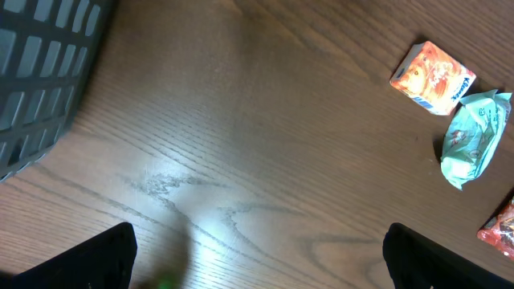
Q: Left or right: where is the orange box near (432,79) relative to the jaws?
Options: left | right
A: right
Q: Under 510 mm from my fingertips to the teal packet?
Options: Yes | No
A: Yes
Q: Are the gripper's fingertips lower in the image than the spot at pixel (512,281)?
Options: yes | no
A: no
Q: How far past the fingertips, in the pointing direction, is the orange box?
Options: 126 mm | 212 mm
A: 212 mm
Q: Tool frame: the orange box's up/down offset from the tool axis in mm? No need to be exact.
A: Up by 13 mm.
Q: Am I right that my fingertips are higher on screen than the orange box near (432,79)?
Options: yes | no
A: no
